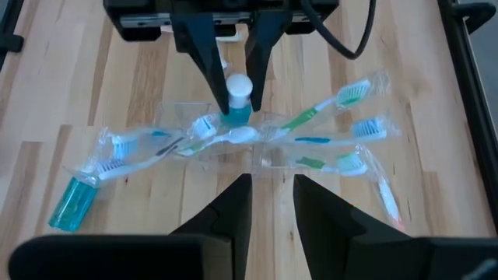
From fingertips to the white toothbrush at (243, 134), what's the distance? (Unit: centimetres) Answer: 9.3 centimeters
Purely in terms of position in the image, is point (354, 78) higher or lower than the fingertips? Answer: higher
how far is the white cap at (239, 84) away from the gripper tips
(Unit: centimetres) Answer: 11.2 centimeters
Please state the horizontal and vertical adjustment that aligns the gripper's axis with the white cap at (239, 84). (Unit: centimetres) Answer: 1.9 centimeters left / 2.7 centimeters up
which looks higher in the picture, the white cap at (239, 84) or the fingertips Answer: the white cap at (239, 84)
